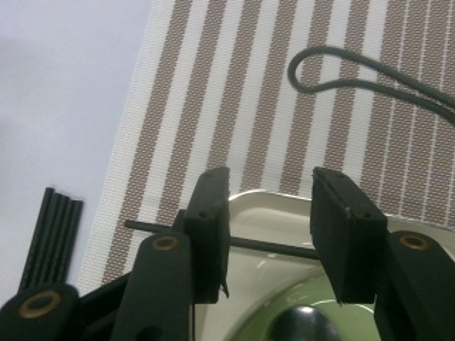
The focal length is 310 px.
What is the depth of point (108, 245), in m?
0.183
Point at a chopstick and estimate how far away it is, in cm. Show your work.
Position in the image: (53, 237)
Edge pixels: (33, 239), (72, 249)
Apparent size = √((72 − 33)² + (249 − 239)²) = 40 px
True size ≈ 2.5 cm
Depth = focal length × true size ÷ apparent size = 310 × 2.5 ÷ 40 = 19.4 cm
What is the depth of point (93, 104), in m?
0.196
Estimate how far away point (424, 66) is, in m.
0.186
